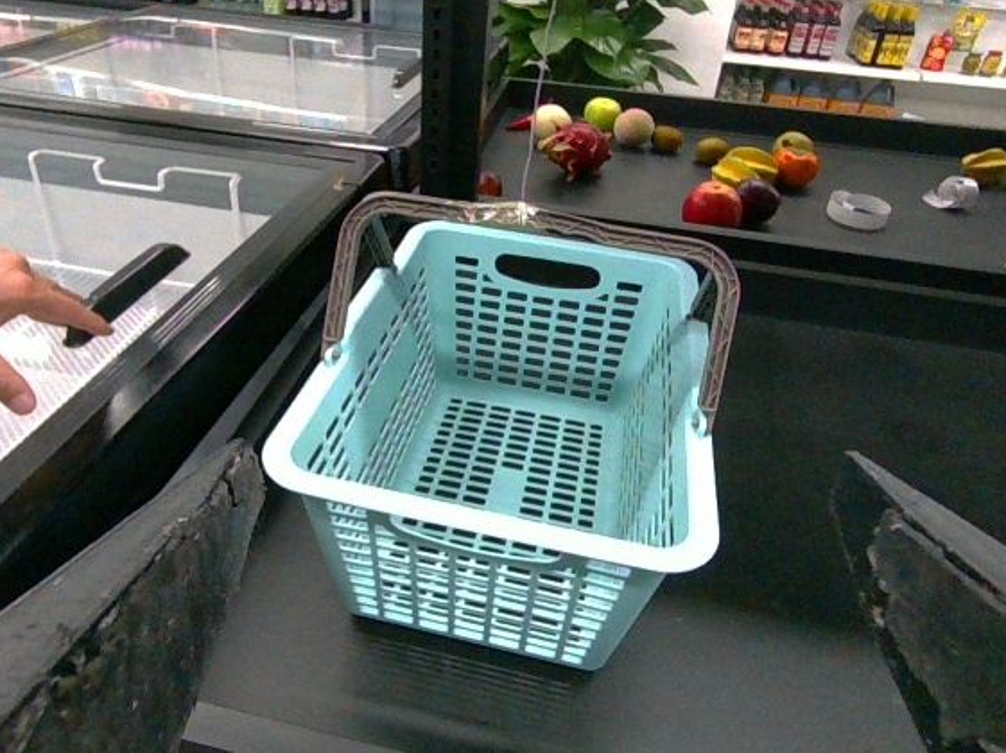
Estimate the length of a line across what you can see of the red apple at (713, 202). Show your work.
True span ≈ 9.2 cm
Edge pixels: (685, 199), (742, 206)
Apparent span = sqrt((742 - 685)^2 + (206 - 199)^2) = 57 px
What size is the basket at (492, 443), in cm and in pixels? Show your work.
True span ≈ 33.0 cm
Edge pixels: (461, 639), (548, 214)
Apparent span = sqrt((548 - 461)^2 + (639 - 214)^2) = 434 px
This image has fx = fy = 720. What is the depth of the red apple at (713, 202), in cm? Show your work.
Distance from the camera = focal length * true span / apparent span = 720 * 9.2 / 57 = 116.2 cm
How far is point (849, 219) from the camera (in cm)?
129.6
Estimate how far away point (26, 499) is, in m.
0.467
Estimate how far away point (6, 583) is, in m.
0.433
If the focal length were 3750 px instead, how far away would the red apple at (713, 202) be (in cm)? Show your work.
Distance from the camera = focal length * true span / apparent span = 3750 * 9.2 / 57 = 605.3 cm
